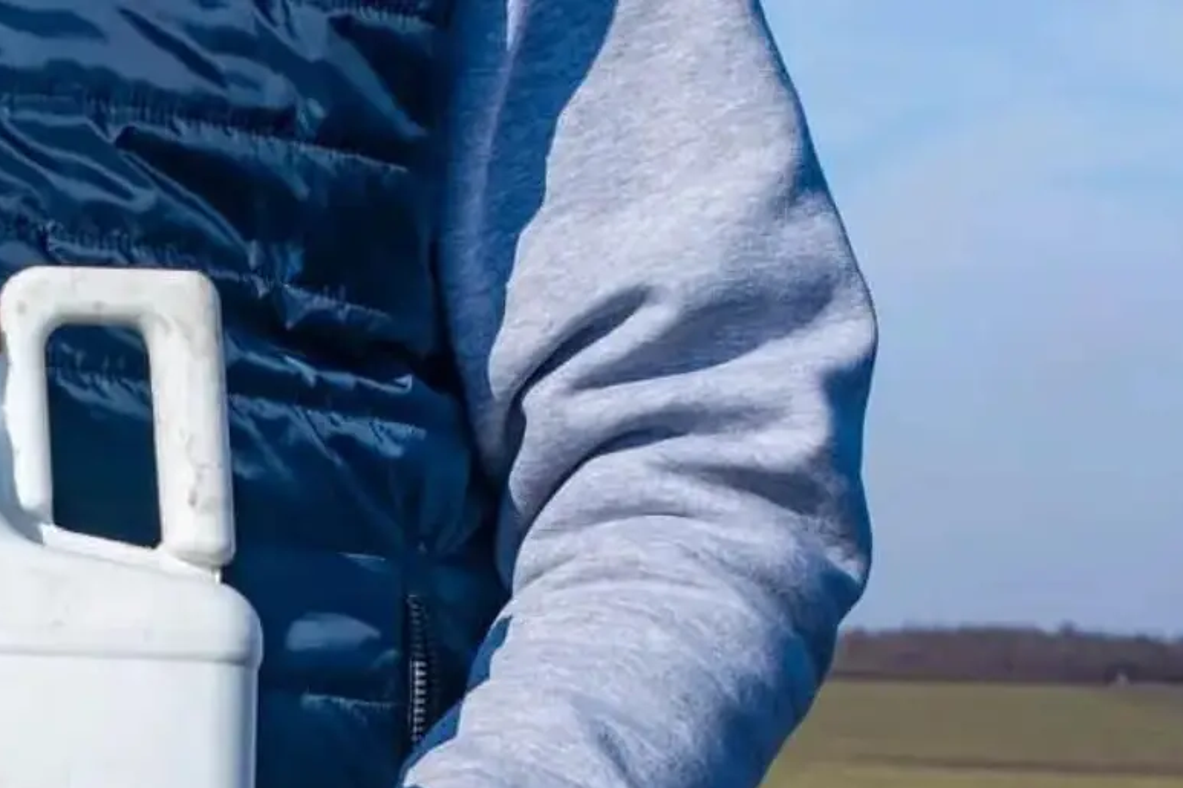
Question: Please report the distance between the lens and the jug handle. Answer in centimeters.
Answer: Its depth is about 155 centimetres.

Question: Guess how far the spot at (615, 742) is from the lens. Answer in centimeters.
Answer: I'd say 160 centimetres.

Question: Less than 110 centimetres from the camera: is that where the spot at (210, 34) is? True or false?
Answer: False

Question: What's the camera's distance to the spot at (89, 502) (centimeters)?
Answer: About 159 centimetres from the camera.

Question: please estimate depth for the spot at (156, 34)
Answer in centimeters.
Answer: 163 centimetres from the camera.

